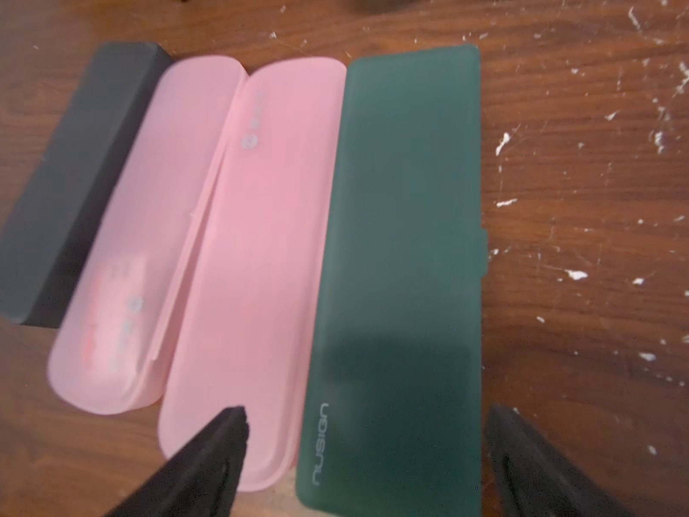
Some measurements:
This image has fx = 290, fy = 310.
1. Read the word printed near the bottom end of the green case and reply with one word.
Nusign
2. Estimate the camera's range to the point at (647,456).
10.8 centimetres
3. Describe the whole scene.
Several long, narrow cases lie side by side on a worn brown wooden surface with pale scuffs and chips. There is a black one on the left, two pink ones in the middle and a dark green one on the right. Two dark gripper fingers show at the bottom of the view.
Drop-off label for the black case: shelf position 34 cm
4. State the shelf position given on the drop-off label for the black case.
The shelf position for the black case is 34 cm.
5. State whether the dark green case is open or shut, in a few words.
It is shut.
